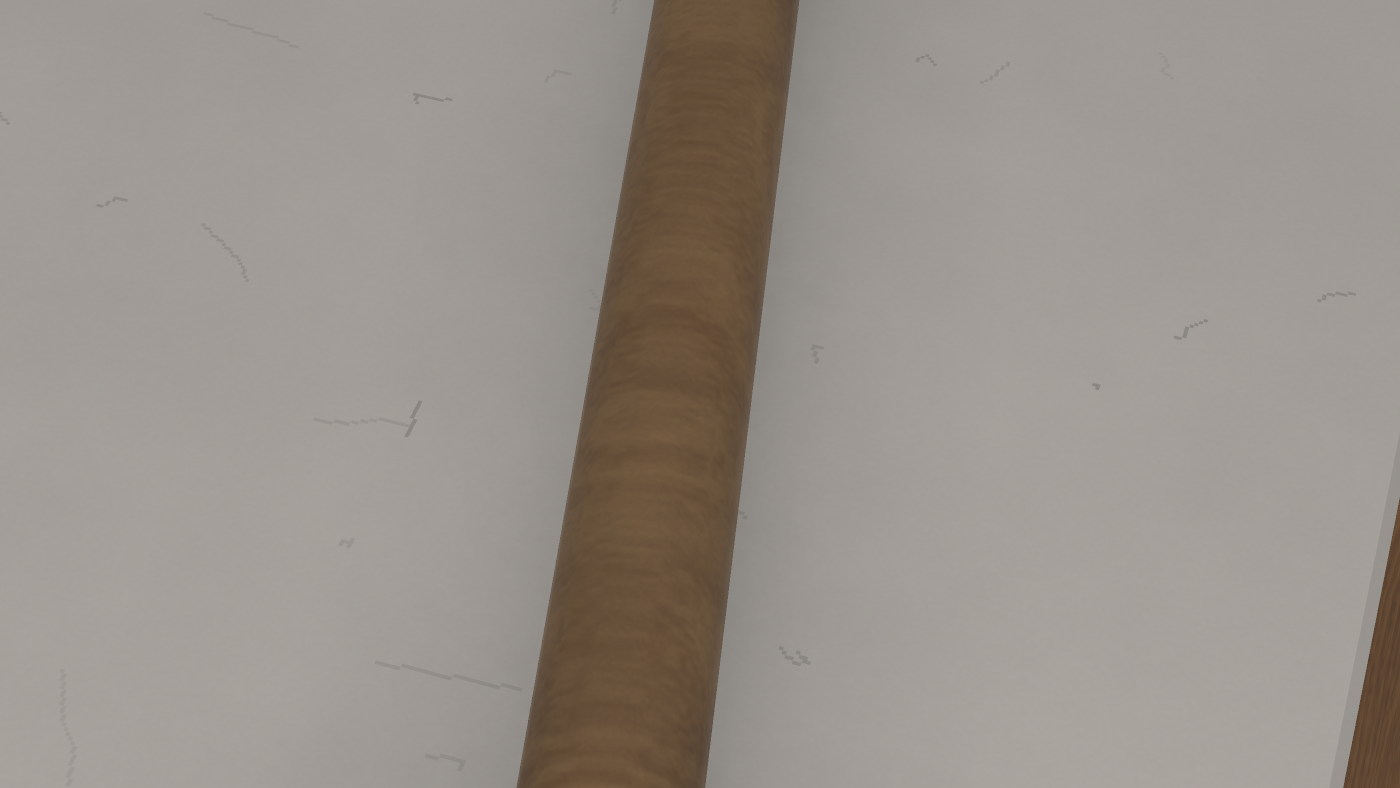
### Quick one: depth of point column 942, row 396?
The camera is 42.9 cm from point column 942, row 396.

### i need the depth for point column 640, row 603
36.9 cm.

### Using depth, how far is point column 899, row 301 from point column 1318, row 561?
They're about 8.0 cm apart.

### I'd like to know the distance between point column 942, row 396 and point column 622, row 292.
About 5.5 cm.

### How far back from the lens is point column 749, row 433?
42.4 cm, roughly.

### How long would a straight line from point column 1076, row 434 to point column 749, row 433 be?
Looks like 5.1 cm.

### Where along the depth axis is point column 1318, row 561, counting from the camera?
Point column 1318, row 561 sits about 40.8 cm away.

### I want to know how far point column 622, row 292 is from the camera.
Maybe 41.3 cm.

